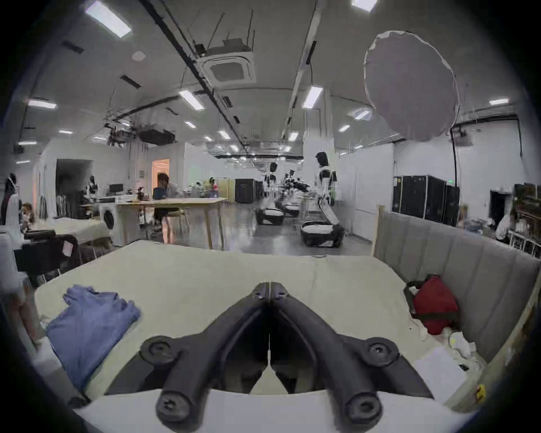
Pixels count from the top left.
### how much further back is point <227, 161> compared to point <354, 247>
536 cm

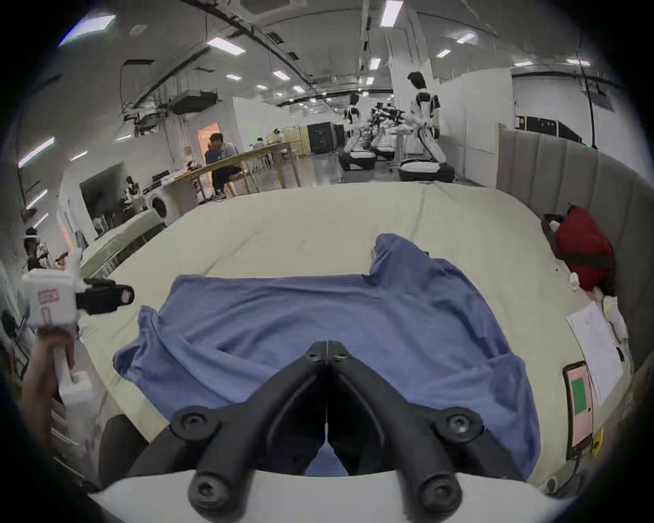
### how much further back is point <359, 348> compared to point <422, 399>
7 cm

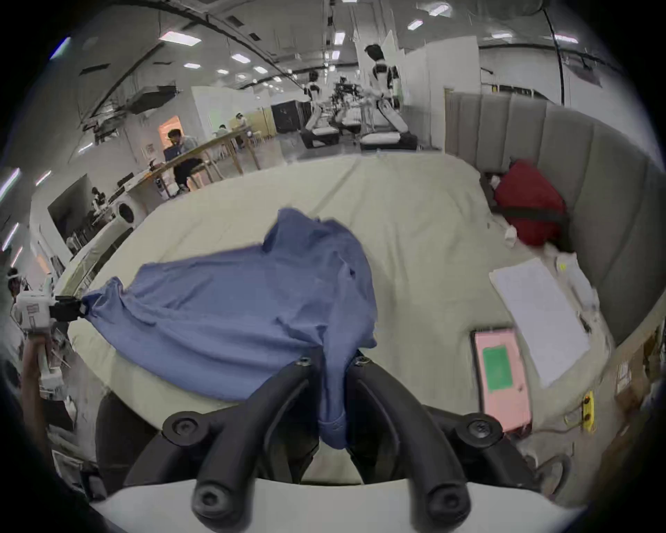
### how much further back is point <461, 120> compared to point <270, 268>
25 cm

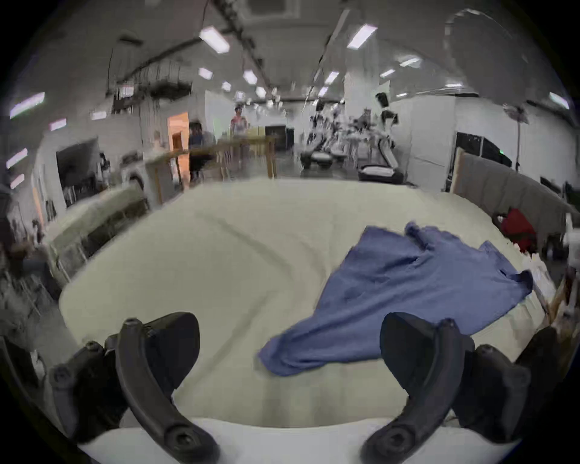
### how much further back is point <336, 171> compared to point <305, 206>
307 cm

